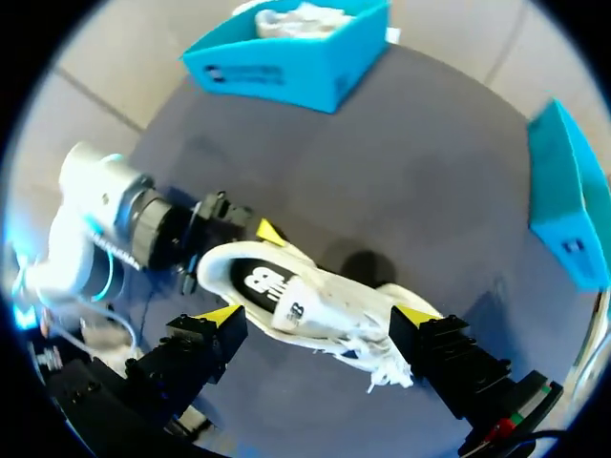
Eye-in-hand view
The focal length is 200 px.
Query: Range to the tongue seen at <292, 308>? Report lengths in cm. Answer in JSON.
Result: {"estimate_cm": 15.3}
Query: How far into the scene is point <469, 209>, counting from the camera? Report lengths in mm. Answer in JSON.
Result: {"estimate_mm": 234}
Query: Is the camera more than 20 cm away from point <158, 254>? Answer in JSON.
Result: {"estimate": false}
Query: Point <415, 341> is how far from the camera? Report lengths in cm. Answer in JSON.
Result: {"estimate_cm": 7.7}
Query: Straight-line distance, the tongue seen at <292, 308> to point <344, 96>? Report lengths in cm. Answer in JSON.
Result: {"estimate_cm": 33.0}
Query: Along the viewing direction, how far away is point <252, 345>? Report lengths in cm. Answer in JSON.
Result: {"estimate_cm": 25.1}
